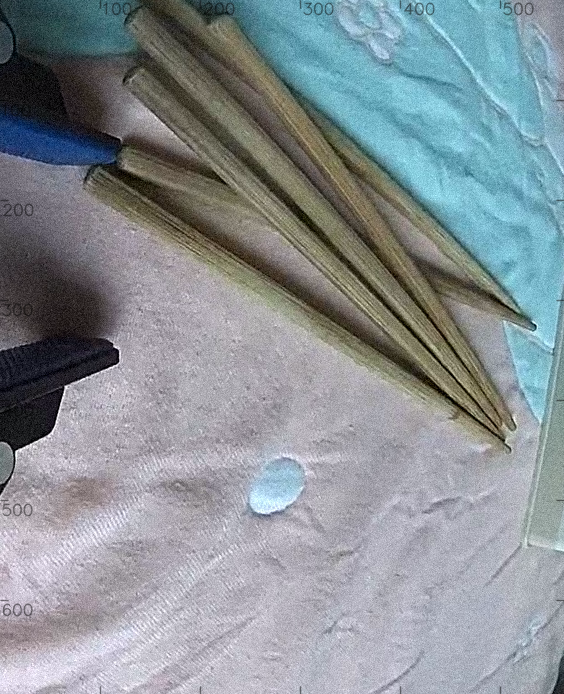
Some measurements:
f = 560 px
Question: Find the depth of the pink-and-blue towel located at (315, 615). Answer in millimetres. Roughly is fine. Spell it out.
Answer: One hundred ninety millimetres

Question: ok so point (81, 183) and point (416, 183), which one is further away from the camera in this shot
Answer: Point (416, 183)

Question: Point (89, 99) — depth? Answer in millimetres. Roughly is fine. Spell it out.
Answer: One hundred twenty millimetres

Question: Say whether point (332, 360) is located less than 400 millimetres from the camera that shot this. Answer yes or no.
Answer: Yes

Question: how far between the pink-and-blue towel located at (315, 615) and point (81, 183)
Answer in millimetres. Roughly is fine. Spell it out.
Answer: One hundred sixty-five millimetres

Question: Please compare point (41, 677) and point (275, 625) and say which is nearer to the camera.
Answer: Point (41, 677)

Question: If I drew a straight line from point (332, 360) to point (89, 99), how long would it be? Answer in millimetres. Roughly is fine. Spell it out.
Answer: One hundred ten millimetres

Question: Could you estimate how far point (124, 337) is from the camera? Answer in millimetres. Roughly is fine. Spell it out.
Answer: One hundred thirty-four millimetres

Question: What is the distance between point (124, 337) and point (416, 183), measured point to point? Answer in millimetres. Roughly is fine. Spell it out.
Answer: One hundred thirty-one millimetres

